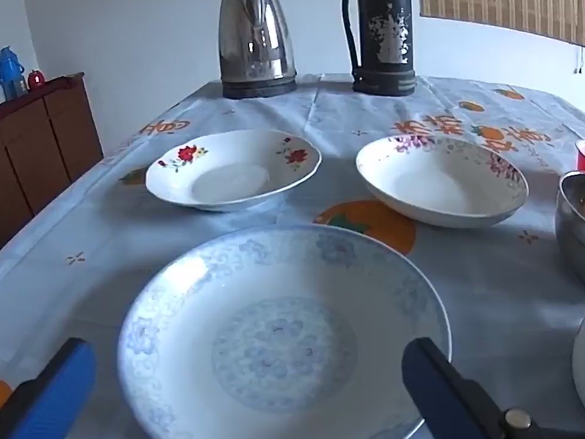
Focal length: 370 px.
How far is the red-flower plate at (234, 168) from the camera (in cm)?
37.6
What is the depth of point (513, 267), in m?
0.231
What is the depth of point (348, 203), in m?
0.332
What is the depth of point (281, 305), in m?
0.234
